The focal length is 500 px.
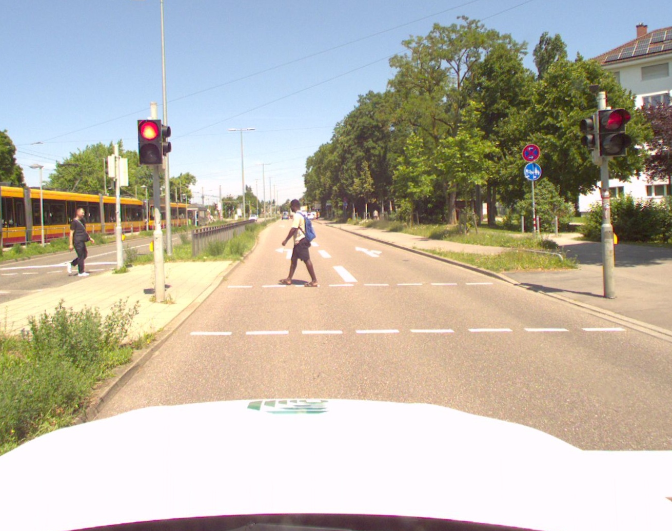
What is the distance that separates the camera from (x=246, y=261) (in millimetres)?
15409

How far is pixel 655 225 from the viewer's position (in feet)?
63.7

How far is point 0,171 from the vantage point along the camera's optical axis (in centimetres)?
6374

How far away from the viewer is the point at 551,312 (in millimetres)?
7731

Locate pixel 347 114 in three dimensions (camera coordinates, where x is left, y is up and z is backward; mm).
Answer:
(-1177, 19486, -63791)

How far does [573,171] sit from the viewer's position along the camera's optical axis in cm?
3001

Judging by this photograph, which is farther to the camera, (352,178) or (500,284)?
(352,178)

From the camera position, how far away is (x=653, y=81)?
46.4 m

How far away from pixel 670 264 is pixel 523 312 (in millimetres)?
6375

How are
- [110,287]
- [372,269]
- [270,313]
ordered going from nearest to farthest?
[270,313], [110,287], [372,269]

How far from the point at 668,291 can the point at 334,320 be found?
225 inches

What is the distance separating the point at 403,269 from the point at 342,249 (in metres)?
7.61

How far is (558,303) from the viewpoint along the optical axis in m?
8.50

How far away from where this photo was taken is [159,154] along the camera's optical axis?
25.4ft

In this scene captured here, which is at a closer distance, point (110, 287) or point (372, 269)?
point (110, 287)

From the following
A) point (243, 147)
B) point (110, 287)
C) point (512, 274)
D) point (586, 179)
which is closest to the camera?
point (110, 287)

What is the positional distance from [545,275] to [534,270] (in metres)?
0.61

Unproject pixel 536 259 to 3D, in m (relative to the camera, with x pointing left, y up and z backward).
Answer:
(-4.66, 0.20, -12.47)

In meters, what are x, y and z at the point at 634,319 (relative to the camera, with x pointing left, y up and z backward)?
(-3.95, -0.67, -7.31)

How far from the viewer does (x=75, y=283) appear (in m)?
11.0

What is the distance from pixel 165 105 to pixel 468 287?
10923mm

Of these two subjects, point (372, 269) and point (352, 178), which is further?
point (352, 178)

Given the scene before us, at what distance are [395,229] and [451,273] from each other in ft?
72.8
